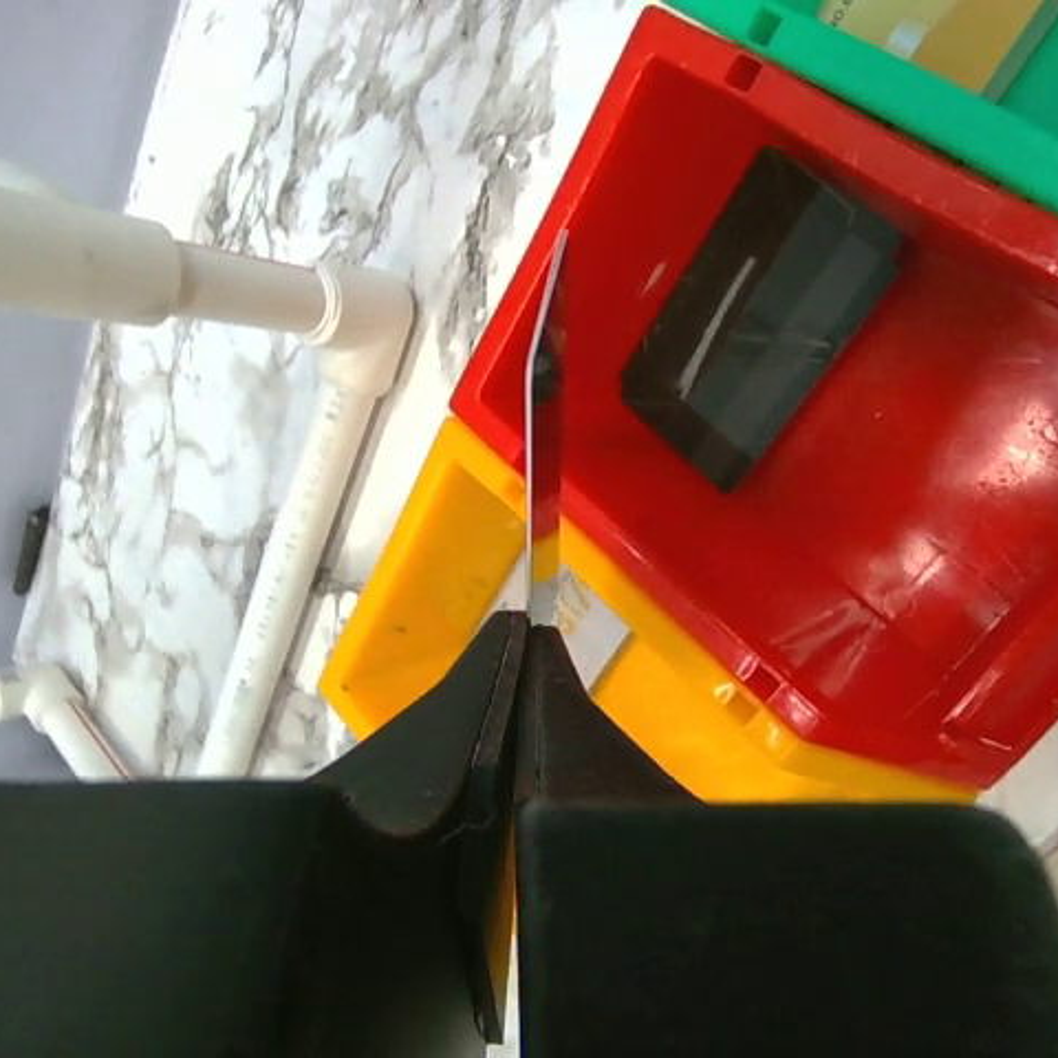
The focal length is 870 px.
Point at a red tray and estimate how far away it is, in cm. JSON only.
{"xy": [1019, 463], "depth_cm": 23.9}
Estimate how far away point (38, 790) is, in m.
0.034
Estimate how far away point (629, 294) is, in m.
0.269
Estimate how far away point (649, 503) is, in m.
0.250
